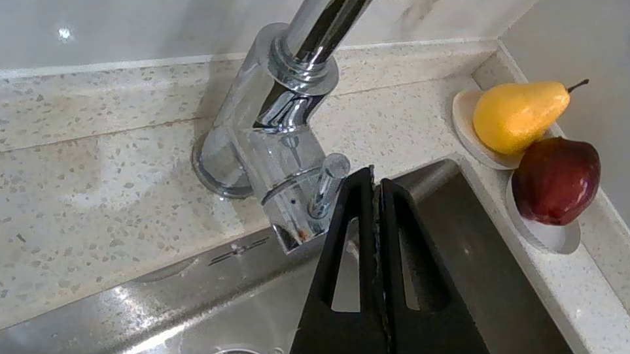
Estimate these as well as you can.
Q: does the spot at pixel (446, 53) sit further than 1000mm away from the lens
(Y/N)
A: N
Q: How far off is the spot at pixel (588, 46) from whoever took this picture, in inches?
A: 17.5in
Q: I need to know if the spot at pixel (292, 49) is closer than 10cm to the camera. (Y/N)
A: N
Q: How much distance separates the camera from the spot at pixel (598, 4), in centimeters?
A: 43.1cm
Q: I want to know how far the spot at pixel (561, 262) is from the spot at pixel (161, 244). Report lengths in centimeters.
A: 39.8cm
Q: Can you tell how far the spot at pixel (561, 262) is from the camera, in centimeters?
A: 43.0cm
